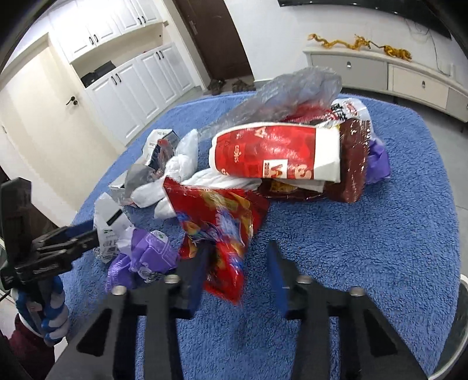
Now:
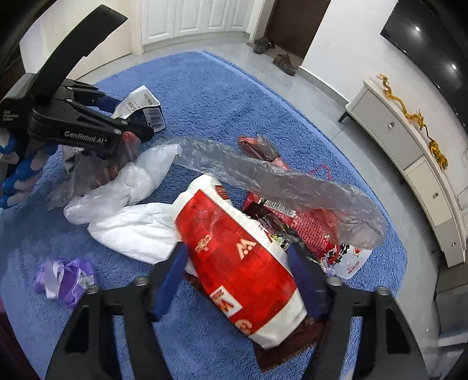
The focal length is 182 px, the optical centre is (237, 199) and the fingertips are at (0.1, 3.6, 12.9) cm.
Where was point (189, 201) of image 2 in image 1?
[216, 145]
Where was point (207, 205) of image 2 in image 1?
[226, 136]
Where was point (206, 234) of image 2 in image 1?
[235, 146]
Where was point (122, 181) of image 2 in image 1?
[171, 169]
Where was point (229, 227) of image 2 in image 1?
[245, 132]
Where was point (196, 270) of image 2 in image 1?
[244, 173]
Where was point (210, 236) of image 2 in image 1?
[237, 145]
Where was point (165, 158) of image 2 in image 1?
[192, 138]
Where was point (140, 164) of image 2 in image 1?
[177, 153]
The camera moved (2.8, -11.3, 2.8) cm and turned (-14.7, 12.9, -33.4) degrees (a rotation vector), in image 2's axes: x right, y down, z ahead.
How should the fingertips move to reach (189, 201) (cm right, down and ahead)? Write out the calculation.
Match in image 1: (216, 145)
Lens distortion: small
Corrected for the turn = (216, 145) rotated by (14.7, -12.9, 33.4) degrees = (224, 72)
Disparity in y = 72 - 201 = -129 px
Pixels from centre = 72 - 199 = -127 px
Depth = (focal length * move down - pixels from centre * move ahead) / disparity = (182 * (-11.3) - (-127) * 2.8) / (-129) = (-2056.6 - (-355.6)) / (-129) = -1701 / (-129) = 13.2 cm
Right of the camera = (x - centre x) * depth / focal length = (189 - 237) * 13.2 / 182 = -3.5 cm
Down from the camera = (y - centre y) * depth / focal length = (201 - 199) * 13.2 / 182 = 0.1 cm
From the fingertips = (right, down, depth) - fingertips = (-3.5, 0.1, 13.2) - (0.1, 3.6, 12.9) = (-3.6, -3.5, 0.3) cm
Between the fingers? no
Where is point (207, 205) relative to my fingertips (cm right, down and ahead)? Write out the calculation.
Match in image 1: (226, 136)
Lens distortion: small
Corrected for the turn = (226, 136) rotated by (14.7, -12.9, 33.4) degrees = (239, 71)
Disparity in y = 71 - 205 = -134 px
Pixels from centre = 71 - 199 = -128 px
Depth = (focal length * move down - pixels from centre * move ahead) / disparity = (182 * (-11.3) - (-128) * 2.8) / (-134) = (-2056.6 - (-358.4)) / (-134) = -1698.2 / (-134) = 12.7 cm
Right of the camera = (x - centre x) * depth / focal length = (207 - 237) * 12.7 / 182 = -2.1 cm
Down from the camera = (y - centre y) * depth / focal length = (205 - 199) * 12.7 / 182 = 0.4 cm
From the fingertips = (right, down, depth) - fingertips = (-2.1, 0.4, 12.7) - (0.1, 3.6, 12.9) = (-2.2, -3.2, -0.2) cm
Between the fingers? no
